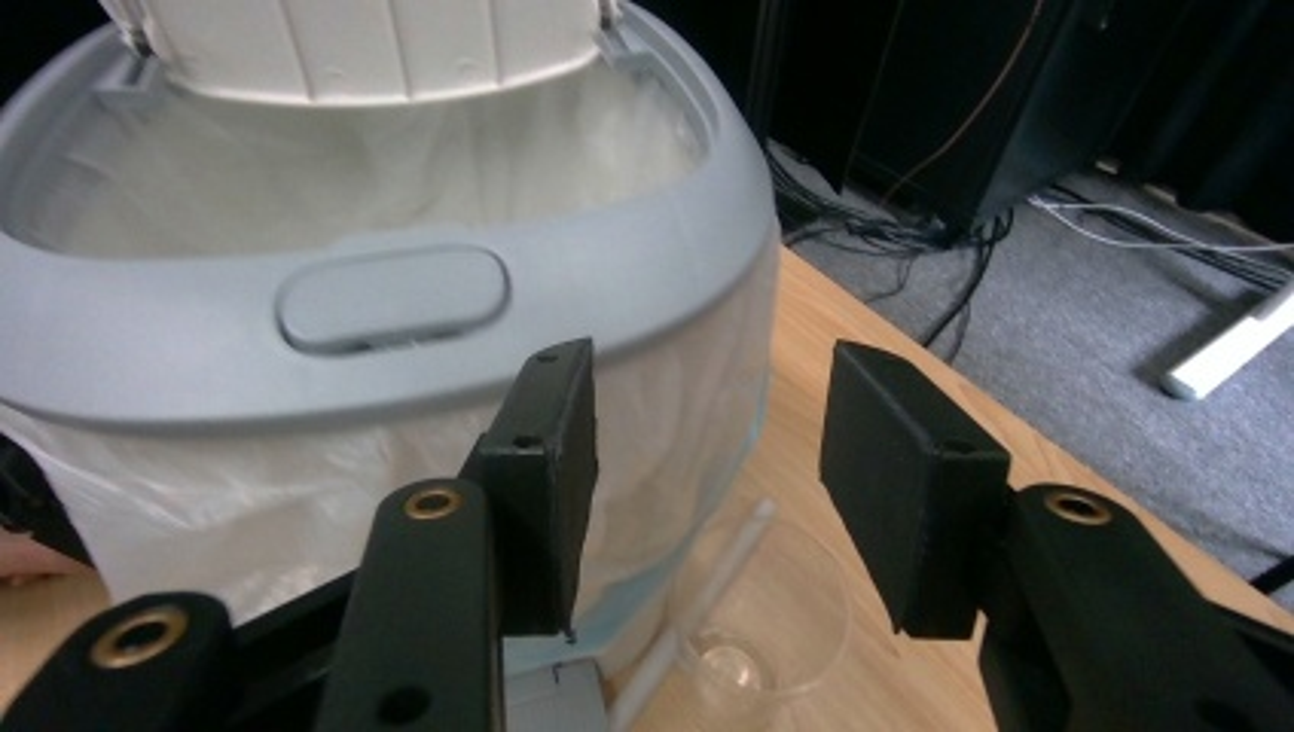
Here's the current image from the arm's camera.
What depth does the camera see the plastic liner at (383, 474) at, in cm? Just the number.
12.5
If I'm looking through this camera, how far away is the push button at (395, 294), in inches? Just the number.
4.8
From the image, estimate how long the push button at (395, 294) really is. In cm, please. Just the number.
4.2
